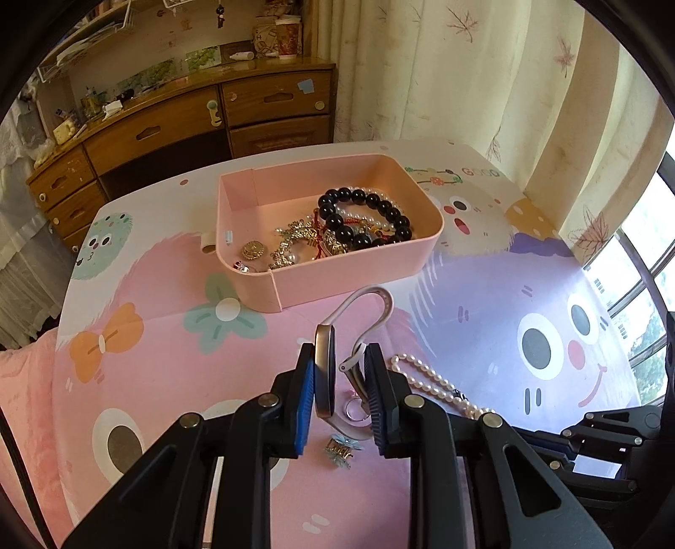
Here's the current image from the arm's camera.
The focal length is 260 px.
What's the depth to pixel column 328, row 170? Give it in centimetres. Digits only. 24.7
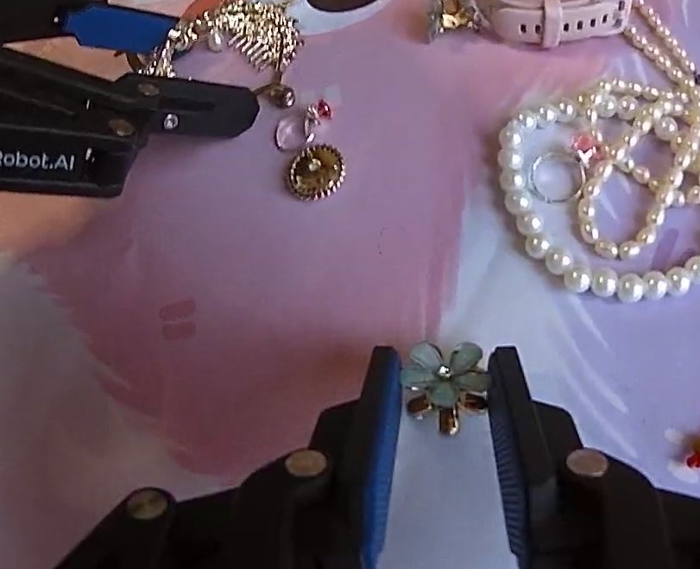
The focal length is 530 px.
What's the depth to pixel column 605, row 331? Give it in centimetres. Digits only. 13.1
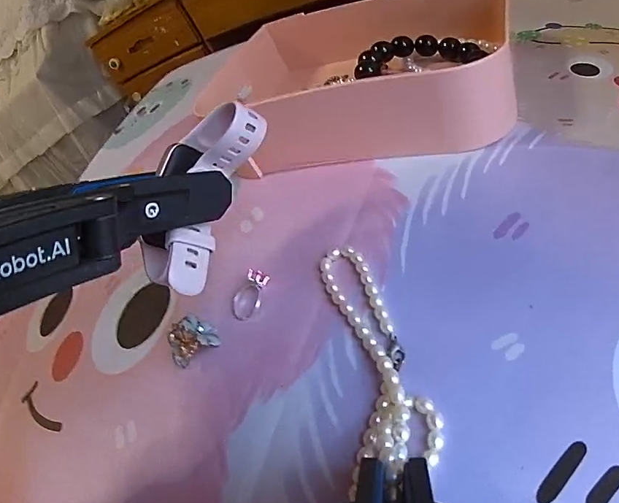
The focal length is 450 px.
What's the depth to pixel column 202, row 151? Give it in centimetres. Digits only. 16.9
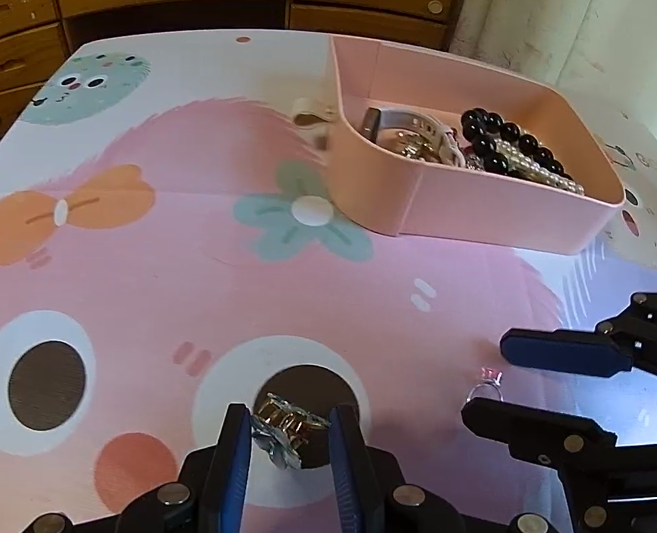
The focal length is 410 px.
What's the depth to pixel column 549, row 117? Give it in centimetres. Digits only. 26.7
